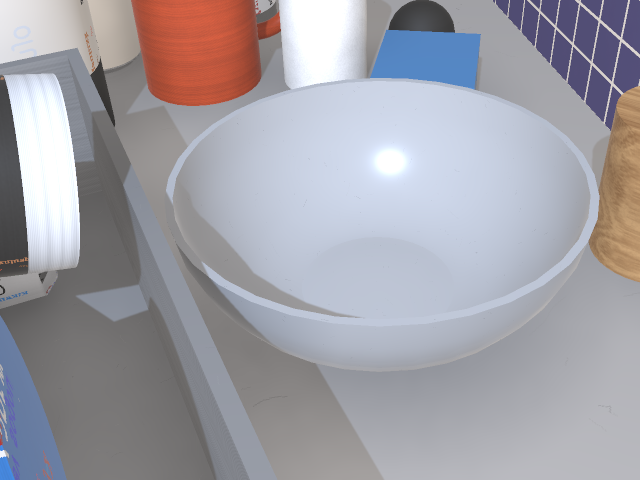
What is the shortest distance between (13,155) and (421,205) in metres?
0.187

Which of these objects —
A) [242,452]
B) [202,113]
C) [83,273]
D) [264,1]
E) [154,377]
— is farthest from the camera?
[264,1]

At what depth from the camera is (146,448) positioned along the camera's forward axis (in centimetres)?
27.0

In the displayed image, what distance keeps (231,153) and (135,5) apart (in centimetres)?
15.3

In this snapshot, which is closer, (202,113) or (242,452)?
(242,452)

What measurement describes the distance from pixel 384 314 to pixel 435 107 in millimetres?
100

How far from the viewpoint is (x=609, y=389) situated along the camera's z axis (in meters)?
0.285

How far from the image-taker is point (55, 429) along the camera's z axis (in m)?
0.278

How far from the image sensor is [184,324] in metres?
0.213

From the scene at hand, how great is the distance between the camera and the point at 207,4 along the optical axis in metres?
0.428

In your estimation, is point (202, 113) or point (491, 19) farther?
point (491, 19)

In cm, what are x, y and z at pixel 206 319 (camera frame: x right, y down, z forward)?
(-4.6, 3.2, 32.3)

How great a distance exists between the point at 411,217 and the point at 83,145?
157mm

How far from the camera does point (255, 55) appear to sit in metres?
0.470

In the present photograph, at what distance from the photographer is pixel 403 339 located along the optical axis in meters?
0.240

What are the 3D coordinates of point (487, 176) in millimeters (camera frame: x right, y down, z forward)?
(72, -27, 346)

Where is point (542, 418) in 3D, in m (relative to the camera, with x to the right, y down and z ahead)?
(0.077, 0.062, 0.277)

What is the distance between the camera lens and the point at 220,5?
432 millimetres

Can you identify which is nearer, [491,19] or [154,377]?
[154,377]

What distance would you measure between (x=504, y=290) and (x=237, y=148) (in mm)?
126

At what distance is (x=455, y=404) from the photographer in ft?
0.929

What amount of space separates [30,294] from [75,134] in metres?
0.093

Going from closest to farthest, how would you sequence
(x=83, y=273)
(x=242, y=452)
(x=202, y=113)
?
(x=242, y=452) → (x=83, y=273) → (x=202, y=113)
